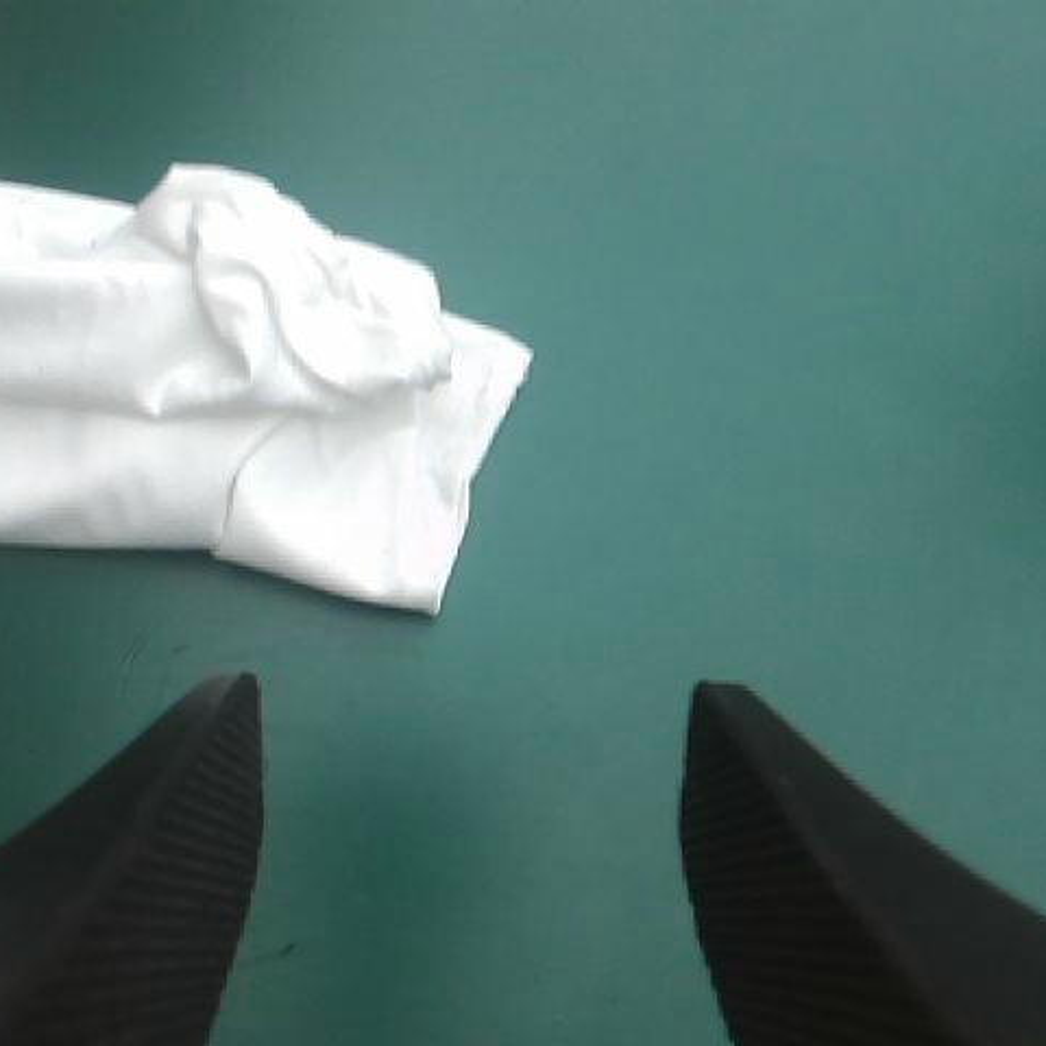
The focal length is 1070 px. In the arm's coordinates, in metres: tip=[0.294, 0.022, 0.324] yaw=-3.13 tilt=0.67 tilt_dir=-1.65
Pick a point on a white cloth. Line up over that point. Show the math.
White cloth: at (190, 369)
Going straight down, the gripper lands at: (402, 790)
Offset right in the image ≈ -0.081 m
Offset up in the image ≈ 0.143 m
Image right, in the arm's axes = (cos(yaw), sin(yaw)) = (cos(-3.13), sin(-3.13)) = (-1.000, -0.012)
Image up, in the arm's axes = (-sin(yaw), cos(yaw)) = (0.012, -1.000)
Move = offset right × image right + offset up × image up = -0.081 × (-1.000, -0.012) + 0.143 × (0.012, -1.000) = (0.083, -0.142) m
Goal = tip + move = (0.294, 0.022) + (0.083, -0.142) = (0.377, -0.120) m
Distance to move = √(0.083² + (-0.142)²) = 0.164 m
Lined up to begin with (within 0.02 m)? 0.164 ≥ 0.02, so no
